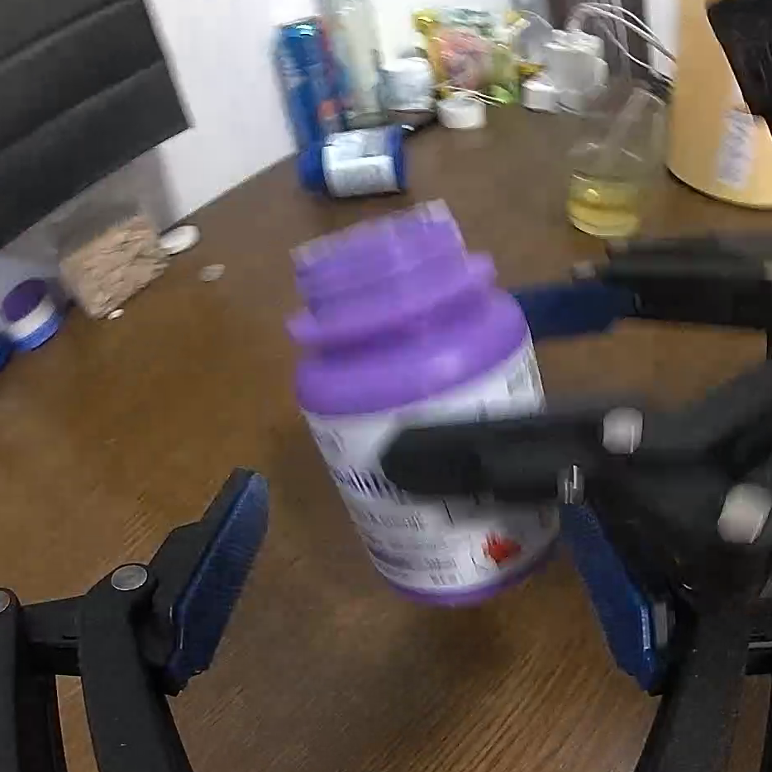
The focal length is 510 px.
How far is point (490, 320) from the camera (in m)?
0.110
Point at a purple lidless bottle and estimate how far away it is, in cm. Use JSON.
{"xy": [407, 330], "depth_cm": 10.4}
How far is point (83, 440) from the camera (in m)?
0.303
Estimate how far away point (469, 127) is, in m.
0.583
